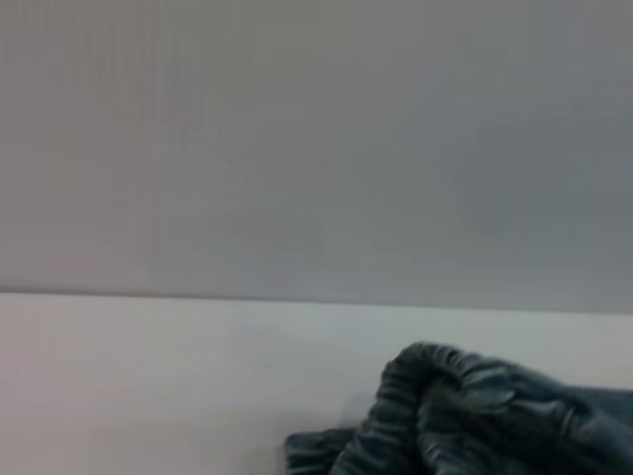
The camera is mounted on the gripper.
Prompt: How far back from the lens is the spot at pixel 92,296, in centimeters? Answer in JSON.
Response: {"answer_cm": 34.2}

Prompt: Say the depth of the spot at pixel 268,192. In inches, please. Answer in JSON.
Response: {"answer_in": 12.4}

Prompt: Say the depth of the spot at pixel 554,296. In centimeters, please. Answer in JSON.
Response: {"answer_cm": 39.6}

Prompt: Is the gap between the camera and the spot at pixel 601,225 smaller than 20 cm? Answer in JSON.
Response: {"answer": false}

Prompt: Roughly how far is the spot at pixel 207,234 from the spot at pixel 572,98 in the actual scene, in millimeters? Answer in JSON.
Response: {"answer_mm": 199}

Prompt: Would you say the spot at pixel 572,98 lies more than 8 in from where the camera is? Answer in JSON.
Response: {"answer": true}

